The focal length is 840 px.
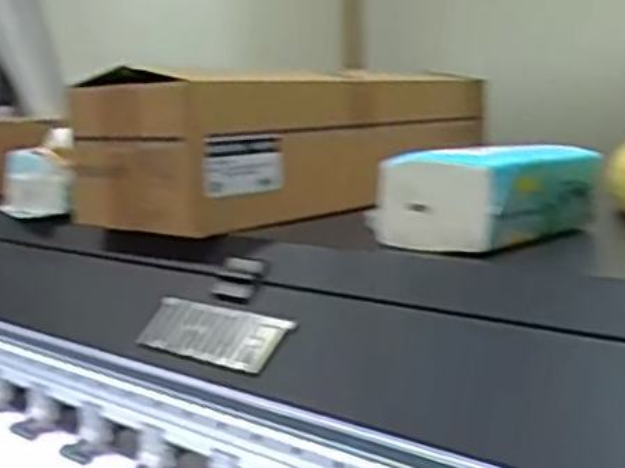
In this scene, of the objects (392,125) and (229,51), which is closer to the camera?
(392,125)

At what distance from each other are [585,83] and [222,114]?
1121 mm

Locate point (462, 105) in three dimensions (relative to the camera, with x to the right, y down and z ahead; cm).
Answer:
(18.1, -15.5, 101.0)

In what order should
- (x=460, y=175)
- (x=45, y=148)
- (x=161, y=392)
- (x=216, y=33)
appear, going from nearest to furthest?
(x=460, y=175)
(x=45, y=148)
(x=161, y=392)
(x=216, y=33)

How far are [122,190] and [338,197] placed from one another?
24.5 centimetres

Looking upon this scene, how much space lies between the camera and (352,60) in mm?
2043

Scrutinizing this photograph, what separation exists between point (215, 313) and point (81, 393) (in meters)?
0.632

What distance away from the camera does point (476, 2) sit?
165.3cm

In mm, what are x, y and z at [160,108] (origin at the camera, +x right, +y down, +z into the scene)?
(-127, -104, 693)

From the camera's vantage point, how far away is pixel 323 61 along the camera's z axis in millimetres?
2057

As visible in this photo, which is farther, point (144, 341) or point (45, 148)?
point (45, 148)

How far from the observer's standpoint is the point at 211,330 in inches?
26.22

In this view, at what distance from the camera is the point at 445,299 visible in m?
0.638

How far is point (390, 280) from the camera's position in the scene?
64.8 cm

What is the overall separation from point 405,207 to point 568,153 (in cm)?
13.9

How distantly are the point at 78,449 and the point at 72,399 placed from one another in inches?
3.55

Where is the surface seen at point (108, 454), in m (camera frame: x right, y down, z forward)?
(-0.285, 0.309, 1.164)

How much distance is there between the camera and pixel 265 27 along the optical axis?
2023 millimetres

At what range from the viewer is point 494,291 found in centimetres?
63.6

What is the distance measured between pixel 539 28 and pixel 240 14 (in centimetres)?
73.3

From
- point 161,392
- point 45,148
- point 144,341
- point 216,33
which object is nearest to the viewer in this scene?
point 144,341

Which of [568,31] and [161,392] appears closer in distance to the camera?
[161,392]

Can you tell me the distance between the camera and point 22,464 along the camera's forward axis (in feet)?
3.842
